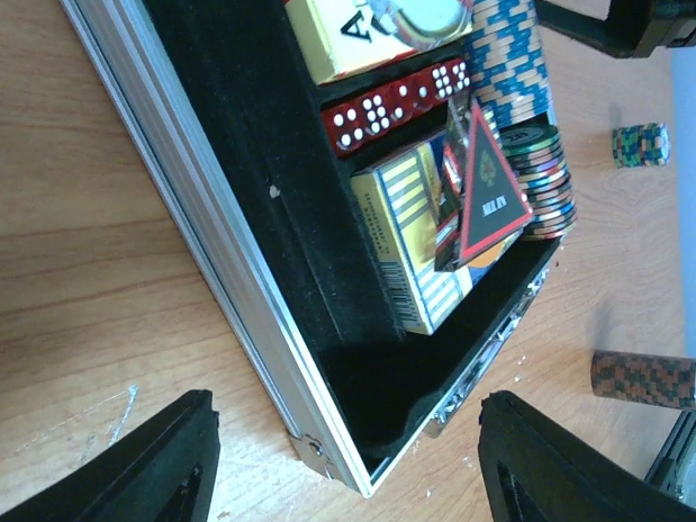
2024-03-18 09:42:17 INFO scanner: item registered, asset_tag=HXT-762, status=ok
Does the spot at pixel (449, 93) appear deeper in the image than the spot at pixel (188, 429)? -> Yes
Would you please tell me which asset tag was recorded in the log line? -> The recorded asset tag is HXT-762.
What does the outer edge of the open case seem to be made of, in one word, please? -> Metal
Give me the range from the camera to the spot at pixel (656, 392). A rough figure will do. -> In this image, the depth of the spot at pixel (656, 392) is roughly 0.34 meters.
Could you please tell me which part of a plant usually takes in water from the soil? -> The roots
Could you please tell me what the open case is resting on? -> A wooden surface
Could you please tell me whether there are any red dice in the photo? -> Yes, there is a row of red dice in the photo.
